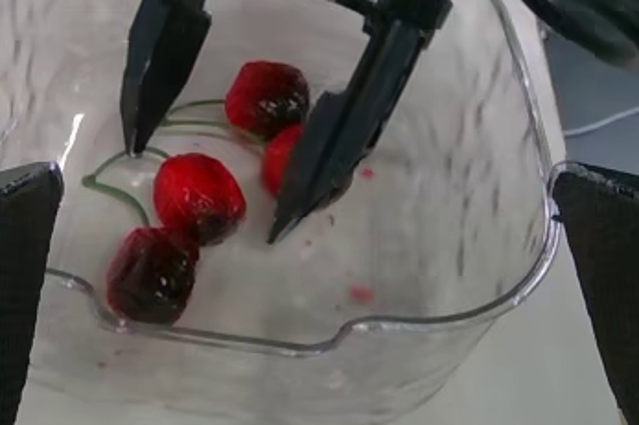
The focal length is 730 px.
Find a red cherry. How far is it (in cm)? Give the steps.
Location: (197, 194)
Edges: (157, 175), (242, 220)
Size in the image = √((242 − 157)² + (220 − 175)²) = 96 px
True size ≈ 3.1 cm
Distance = focal length × true size ÷ size in the image = 730 × 3.1 ÷ 96 = 23.6 cm
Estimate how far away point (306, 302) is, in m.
0.233
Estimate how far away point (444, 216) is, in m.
0.250
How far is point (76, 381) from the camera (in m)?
0.203
